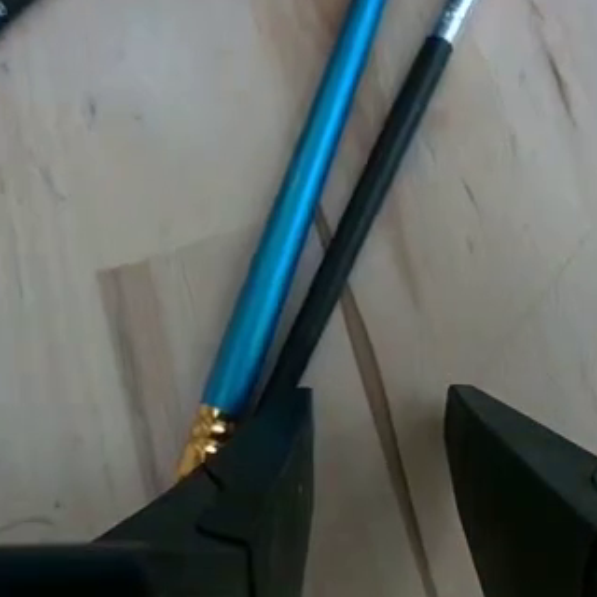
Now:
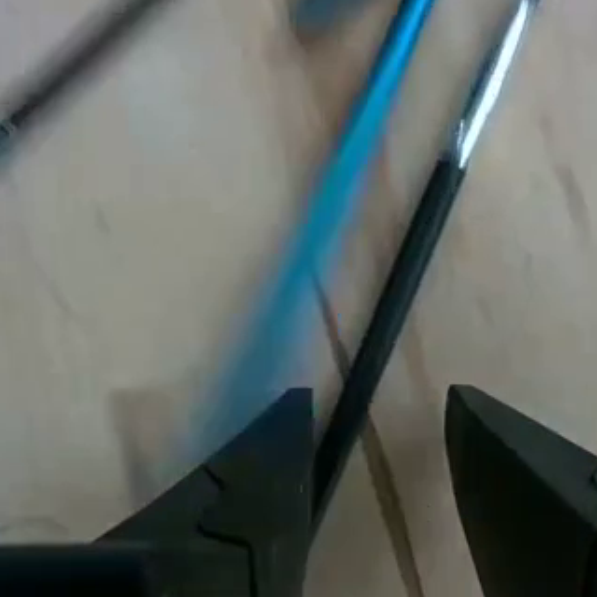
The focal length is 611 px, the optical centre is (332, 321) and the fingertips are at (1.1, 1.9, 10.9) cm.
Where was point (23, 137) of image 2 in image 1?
[14, 19]
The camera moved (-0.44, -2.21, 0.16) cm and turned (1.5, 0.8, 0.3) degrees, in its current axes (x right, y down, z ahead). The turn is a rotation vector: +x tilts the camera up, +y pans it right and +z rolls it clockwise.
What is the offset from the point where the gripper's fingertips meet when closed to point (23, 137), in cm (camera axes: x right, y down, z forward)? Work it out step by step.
Same point in image 1: (14, 19)
Lens distortion: small
Corrected for the turn = (14, 19) rotated by (-1.5, -0.8, -0.3) degrees = (6, 38)
Disparity in y = 38 - 137 = -99 px
Pixels from centre = 38 - 321 = -283 px
Depth = (focal length * move down - pixels from centre * move ahead) / disparity = (611 * (-2.21) - (-283) * 0.16) / (-99) = (-1350.31 - (-45.28)) / (-99) = -1305.03 / (-99) = 13.2 cm
Right of the camera = (x - centre x) * depth / focal length = (23 - 332) * 13.2 / 611 = -6.7 cm
Down from the camera = (y - centre y) * depth / focal length = (137 - 321) * 13.2 / 611 = -4.0 cm
From the fingertips = (right, down, depth) - fingertips = (-6.7, -4.0, 13.2) - (1.1, 1.9, 10.9) = (-7.8, -5.9, 2.3) cm
Would the fingertips close on that exact spot? no
